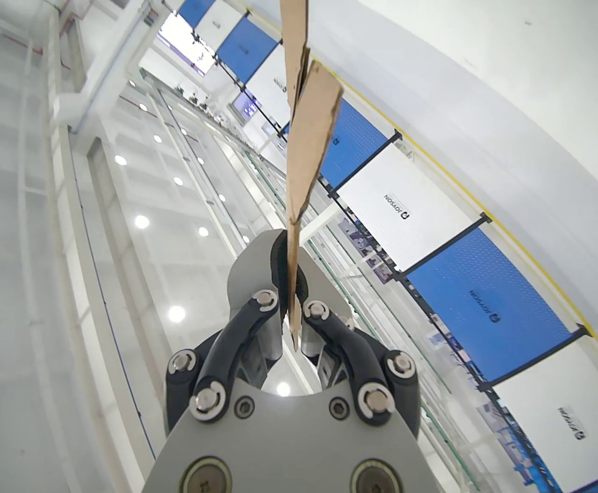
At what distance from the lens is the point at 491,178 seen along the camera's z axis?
1652 millimetres

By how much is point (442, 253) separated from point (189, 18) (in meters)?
5.956

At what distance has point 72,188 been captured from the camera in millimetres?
4170

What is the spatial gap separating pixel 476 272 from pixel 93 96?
304.25 inches

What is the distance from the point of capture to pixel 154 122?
6.171 m

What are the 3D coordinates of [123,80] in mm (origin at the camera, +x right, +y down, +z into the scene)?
(-3795, -3896, 4715)

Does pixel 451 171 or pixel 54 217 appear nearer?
pixel 451 171

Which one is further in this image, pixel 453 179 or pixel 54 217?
pixel 54 217

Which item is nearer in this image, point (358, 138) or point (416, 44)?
point (416, 44)

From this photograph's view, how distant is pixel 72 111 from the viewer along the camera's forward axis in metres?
4.740

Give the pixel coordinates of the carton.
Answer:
(308,139)

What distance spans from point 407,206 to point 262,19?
383.5 centimetres

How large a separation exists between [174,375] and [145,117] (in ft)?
26.959

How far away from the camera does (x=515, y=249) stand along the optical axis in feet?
6.381

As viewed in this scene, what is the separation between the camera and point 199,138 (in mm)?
6628

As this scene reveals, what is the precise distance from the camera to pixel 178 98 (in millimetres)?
5876

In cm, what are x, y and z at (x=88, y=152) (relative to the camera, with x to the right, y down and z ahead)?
(-524.9, -260.1, 547.3)

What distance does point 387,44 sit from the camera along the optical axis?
5.234ft
